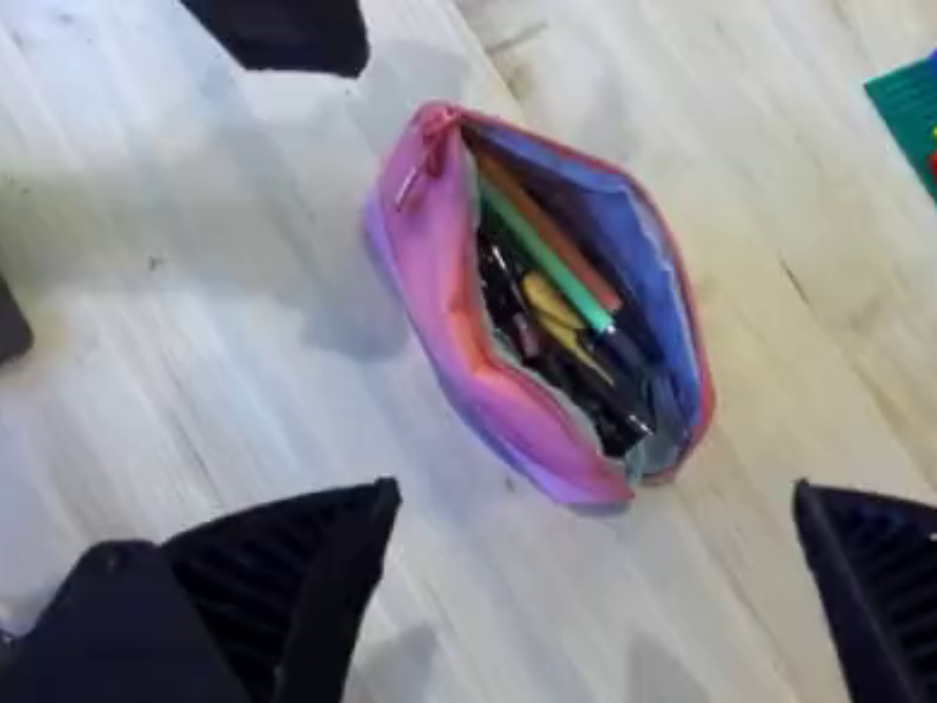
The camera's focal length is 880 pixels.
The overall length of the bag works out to 199 mm.
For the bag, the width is 126 mm.
